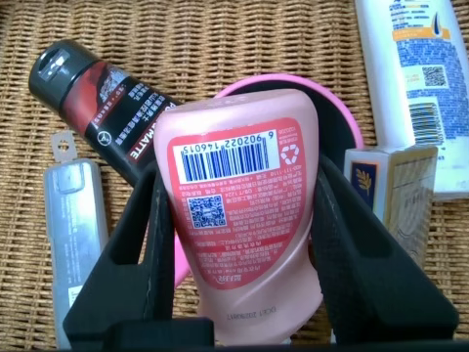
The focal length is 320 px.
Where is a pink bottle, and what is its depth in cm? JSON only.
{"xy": [237, 141], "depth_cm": 9.2}
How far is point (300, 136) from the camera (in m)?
0.094
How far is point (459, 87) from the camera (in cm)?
18.9
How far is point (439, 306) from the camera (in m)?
0.064
